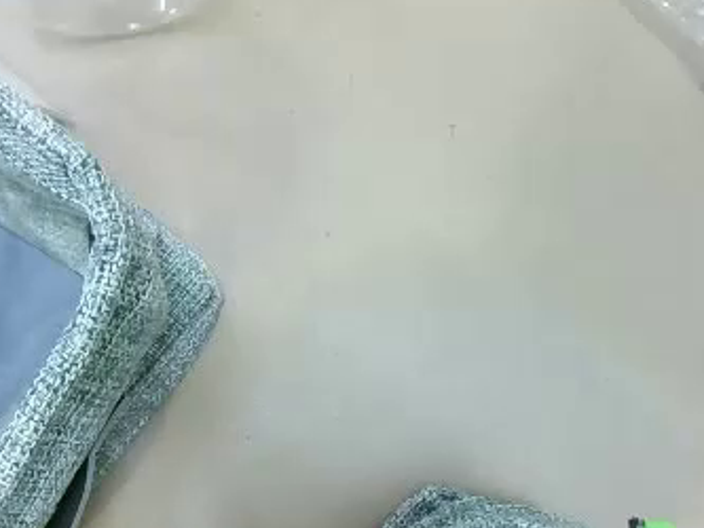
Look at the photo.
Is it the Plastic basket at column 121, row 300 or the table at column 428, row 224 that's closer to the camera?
The Plastic basket.

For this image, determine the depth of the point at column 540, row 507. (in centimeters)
~26.0 cm.

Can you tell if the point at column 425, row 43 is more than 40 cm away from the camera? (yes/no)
No.

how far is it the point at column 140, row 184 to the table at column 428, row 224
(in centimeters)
~10.8 cm.

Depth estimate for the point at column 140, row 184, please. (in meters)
~0.276 m.

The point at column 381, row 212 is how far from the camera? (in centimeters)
~28.1 cm.

